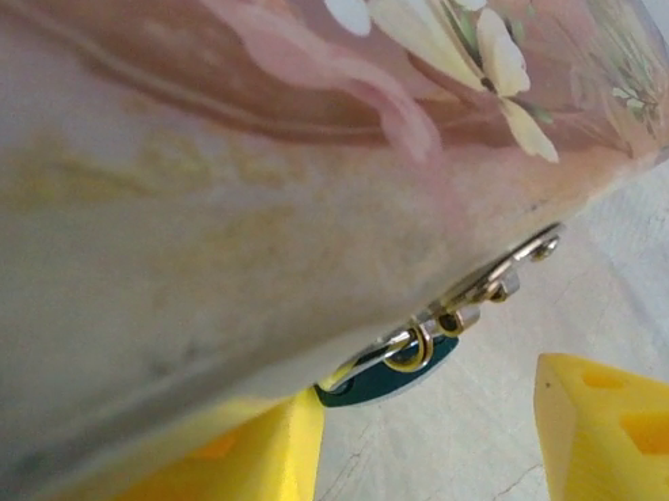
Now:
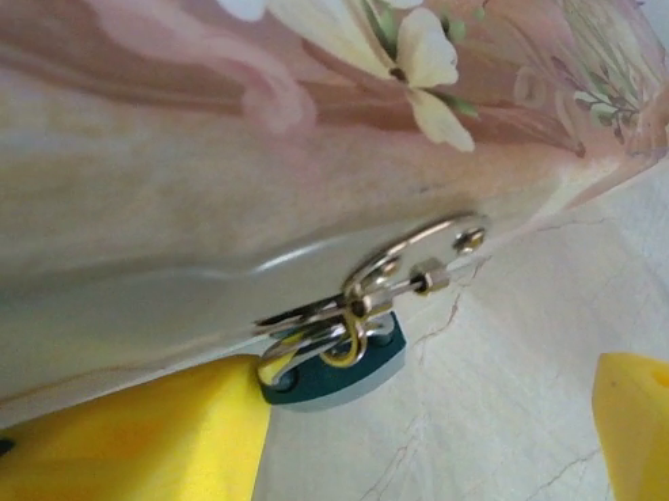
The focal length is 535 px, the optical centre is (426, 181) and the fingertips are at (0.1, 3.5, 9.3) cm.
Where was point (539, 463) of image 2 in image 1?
[498, 469]
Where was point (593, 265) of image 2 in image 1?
[560, 264]
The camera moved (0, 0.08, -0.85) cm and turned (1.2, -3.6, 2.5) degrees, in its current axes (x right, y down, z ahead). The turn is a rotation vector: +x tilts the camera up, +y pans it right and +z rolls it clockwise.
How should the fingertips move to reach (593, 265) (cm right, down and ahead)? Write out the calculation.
In image 1: (560, 264)
Lens distortion: small
Corrected for the turn = (560, 264) rotated by (-1.2, 3.6, -2.5) degrees = (601, 270)
Shift in x = 601 - 593 = 8 px, too small to triangulate
Depth by eye: about 24.2 cm
Right of the camera = (x - centre x) * depth / focal length = (593 - 426) * 24.2 / 535 = 7.6 cm
Down from the camera = (y - centre y) * depth / focal length = (265 - 181) * 24.2 / 535 = 3.8 cm
Offset = (right, down, depth) - fingertips = (7.6, 3.8, 24.2) - (0.1, 3.5, 9.3) = (7.5, 0.3, 14.9) cm
Is that point where the fingertips would close? no
